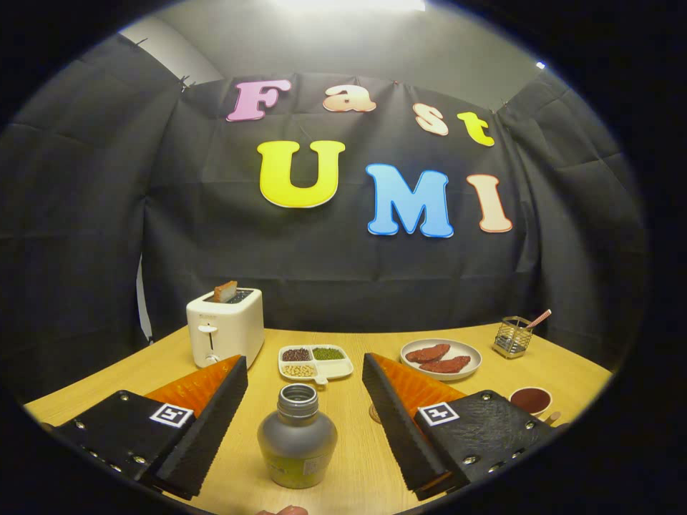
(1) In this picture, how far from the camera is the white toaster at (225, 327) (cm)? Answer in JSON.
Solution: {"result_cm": 34.9}
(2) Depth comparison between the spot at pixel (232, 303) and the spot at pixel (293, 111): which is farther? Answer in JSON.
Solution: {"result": "spot at pixel (293, 111)"}
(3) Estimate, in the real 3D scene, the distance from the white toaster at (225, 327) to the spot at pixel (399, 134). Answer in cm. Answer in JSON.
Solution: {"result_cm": 97.4}
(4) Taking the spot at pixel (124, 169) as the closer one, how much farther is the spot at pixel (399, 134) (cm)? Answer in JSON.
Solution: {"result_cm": 33.2}
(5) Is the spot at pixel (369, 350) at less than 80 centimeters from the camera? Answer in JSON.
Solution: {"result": true}
